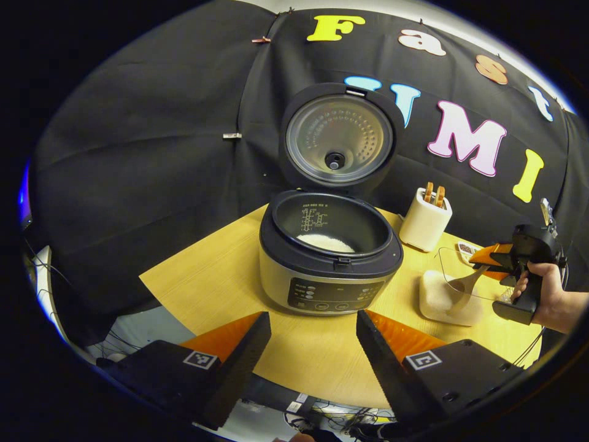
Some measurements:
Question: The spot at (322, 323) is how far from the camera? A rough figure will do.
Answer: 301mm.

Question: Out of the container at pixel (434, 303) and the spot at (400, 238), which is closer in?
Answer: The container at pixel (434, 303).

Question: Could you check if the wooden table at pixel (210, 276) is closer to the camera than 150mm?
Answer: No.

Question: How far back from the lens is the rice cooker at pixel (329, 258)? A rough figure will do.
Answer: 243mm.

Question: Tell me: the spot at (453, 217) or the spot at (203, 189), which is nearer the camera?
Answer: The spot at (453, 217).

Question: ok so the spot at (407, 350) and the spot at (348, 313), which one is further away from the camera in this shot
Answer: The spot at (348, 313).

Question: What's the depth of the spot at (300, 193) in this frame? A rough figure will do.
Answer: 398mm.

